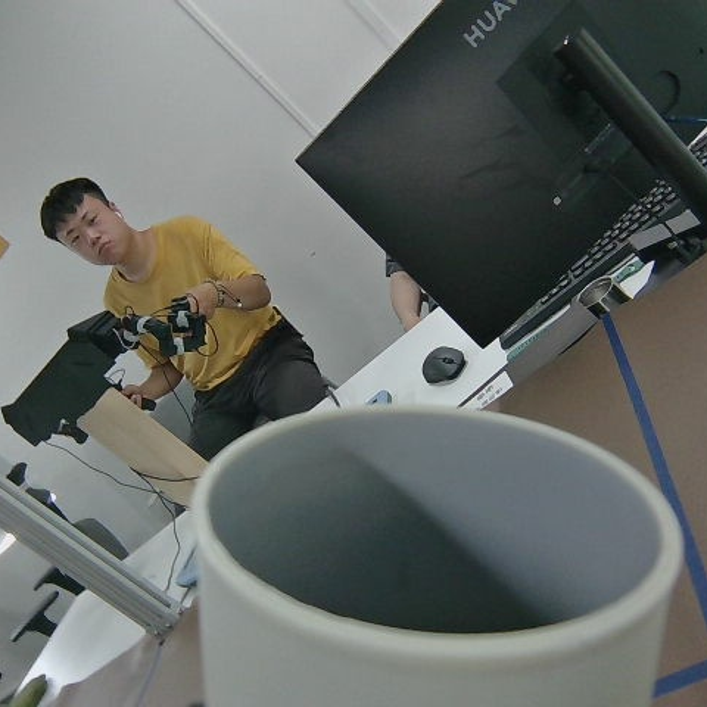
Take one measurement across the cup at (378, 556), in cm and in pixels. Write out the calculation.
Real size ≈ 7.4 cm
Edge pixels: (201, 556), (681, 556)
Apparent size = 681 - 201 = 480 px
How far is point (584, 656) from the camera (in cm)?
8.8
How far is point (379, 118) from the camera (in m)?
0.719
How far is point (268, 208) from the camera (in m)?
2.737
